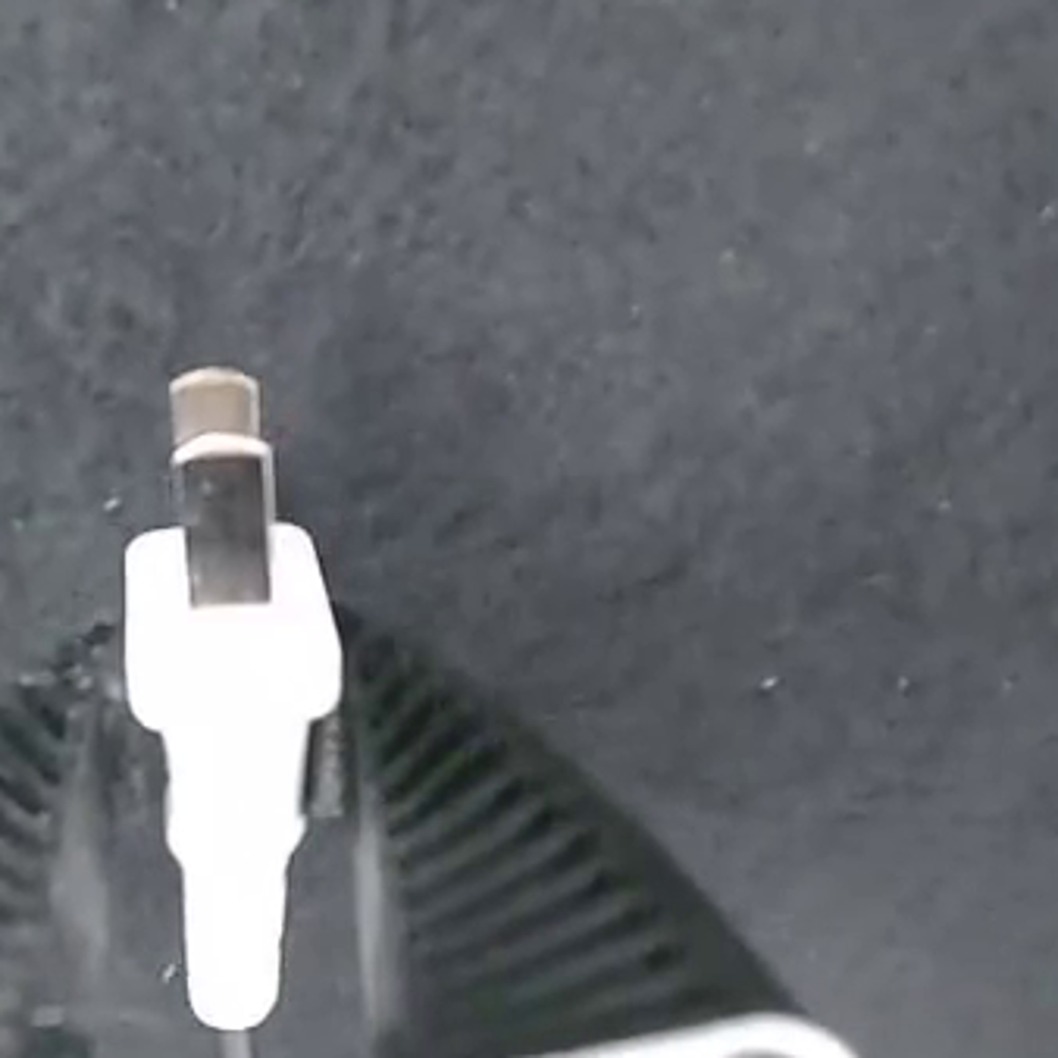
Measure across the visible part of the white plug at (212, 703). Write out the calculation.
True size ≈ 1.7 cm
Edge pixels: (137, 719), (342, 676)
Size in pixels = sqrt((342 - 137)^2 + (719 - 676)^2) = 209 px
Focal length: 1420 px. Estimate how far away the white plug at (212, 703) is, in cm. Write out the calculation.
Depth = focal length * true size / size in pixels = 1420 * 1.7 / 209 = 11.6 cm
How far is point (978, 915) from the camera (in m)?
0.15
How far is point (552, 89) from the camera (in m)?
0.12
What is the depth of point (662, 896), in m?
0.09
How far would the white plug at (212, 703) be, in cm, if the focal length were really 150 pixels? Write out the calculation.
Depth = focal length * true size / size in pixels = 150 * 1.7 / 209 = 1.2 cm
